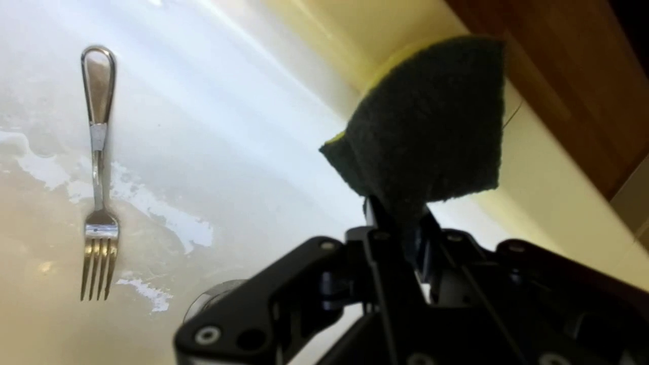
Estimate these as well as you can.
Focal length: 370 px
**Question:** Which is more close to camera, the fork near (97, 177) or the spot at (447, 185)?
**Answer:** the spot at (447, 185)

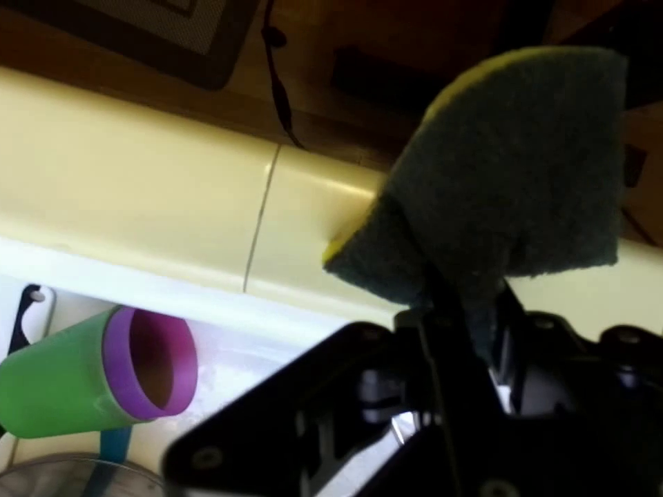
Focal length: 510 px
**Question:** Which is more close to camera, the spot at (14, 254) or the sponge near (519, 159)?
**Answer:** the sponge near (519, 159)

